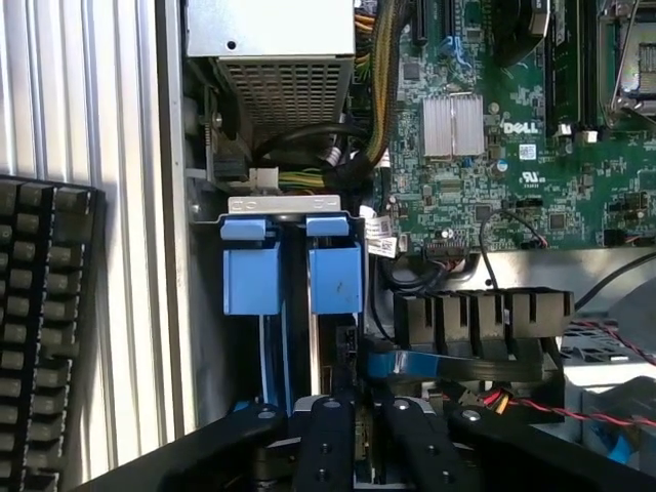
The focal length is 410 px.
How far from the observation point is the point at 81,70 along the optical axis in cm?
31.0

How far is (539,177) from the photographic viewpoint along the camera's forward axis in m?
0.305

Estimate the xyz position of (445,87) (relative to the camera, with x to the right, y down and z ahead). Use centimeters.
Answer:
(8.8, -12.2, 29.9)

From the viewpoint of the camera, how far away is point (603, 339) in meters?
0.272

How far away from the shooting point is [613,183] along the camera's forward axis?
308mm

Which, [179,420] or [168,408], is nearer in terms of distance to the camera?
[179,420]

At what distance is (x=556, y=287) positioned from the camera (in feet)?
1.051

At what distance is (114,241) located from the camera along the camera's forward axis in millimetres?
315

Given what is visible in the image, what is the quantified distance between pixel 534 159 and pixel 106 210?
333 mm

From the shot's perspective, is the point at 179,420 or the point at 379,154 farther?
the point at 379,154

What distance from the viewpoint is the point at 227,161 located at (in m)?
0.176

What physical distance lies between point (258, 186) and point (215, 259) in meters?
0.057

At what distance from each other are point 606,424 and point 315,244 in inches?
6.73

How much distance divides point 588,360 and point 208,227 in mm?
229

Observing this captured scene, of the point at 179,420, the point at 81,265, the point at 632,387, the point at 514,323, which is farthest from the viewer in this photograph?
the point at 81,265

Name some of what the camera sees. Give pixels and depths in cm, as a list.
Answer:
- green motherboard (492, 134): 30.2 cm

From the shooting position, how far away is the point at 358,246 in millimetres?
166

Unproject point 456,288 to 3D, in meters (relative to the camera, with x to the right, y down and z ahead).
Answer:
(0.102, 0.030, 0.317)
